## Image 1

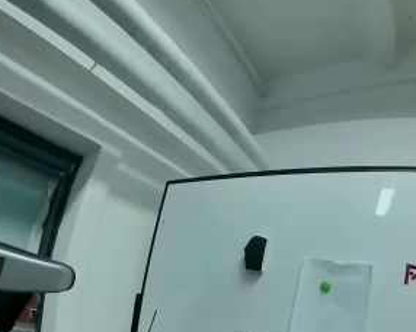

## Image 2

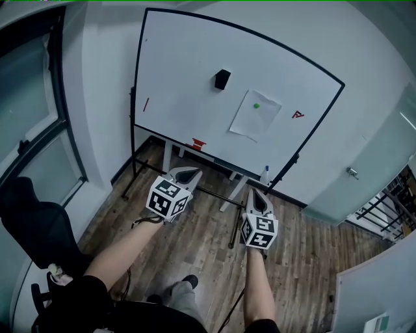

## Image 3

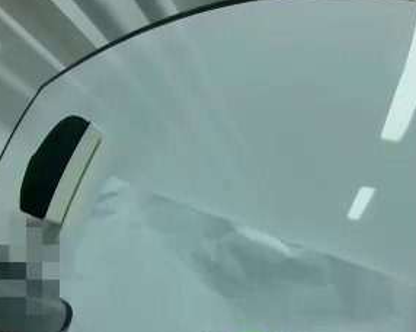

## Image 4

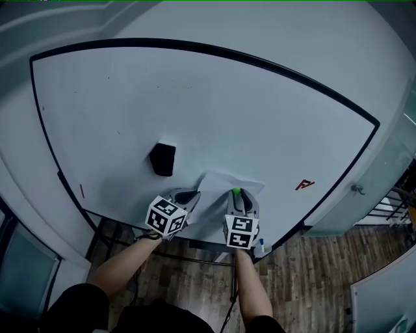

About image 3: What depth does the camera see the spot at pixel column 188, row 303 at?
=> 111 mm
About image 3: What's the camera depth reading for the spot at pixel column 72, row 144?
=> 220 mm
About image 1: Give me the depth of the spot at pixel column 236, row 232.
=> 764 mm
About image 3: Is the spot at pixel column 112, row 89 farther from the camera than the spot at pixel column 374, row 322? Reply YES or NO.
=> YES
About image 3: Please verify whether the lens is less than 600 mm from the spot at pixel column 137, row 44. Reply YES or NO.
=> YES
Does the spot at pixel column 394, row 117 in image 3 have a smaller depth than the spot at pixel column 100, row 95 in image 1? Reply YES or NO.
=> YES
